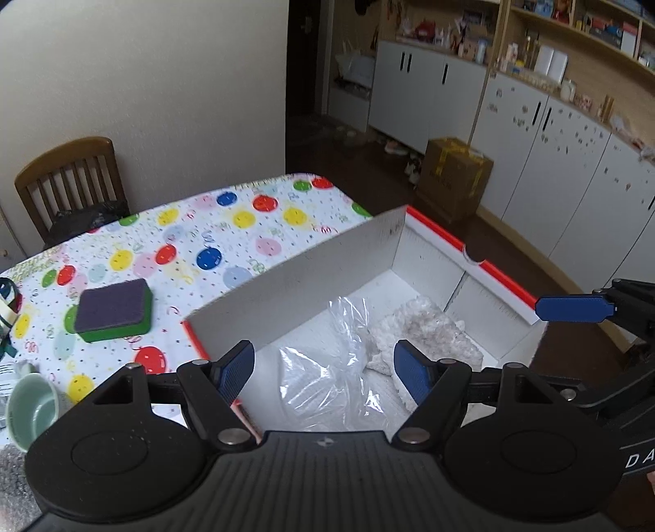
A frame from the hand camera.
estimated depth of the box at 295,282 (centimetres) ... 29
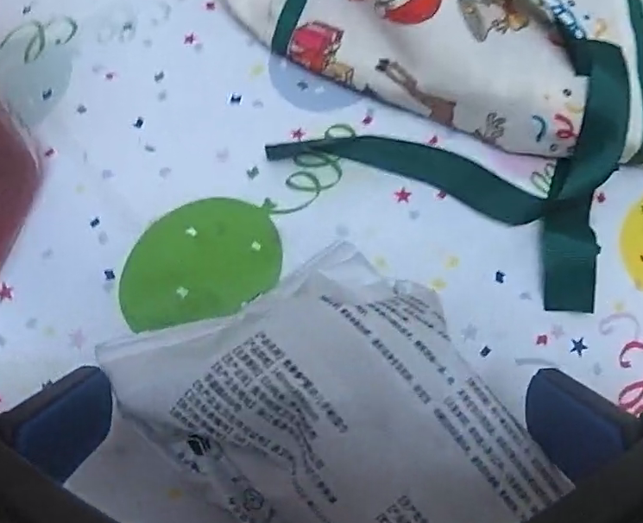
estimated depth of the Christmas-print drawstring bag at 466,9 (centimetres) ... 18
